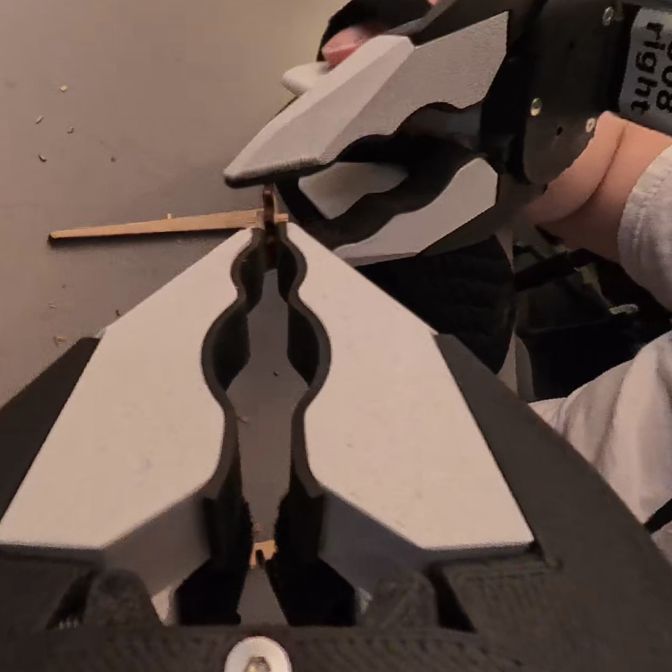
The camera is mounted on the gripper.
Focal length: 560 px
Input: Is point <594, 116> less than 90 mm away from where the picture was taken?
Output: No
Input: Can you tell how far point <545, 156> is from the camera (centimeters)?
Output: 21.8 cm
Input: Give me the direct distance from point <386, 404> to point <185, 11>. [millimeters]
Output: 255 mm
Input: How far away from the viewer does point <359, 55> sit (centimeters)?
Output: 15.8 cm
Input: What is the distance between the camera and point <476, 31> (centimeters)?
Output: 16.8 cm
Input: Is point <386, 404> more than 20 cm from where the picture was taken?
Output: No
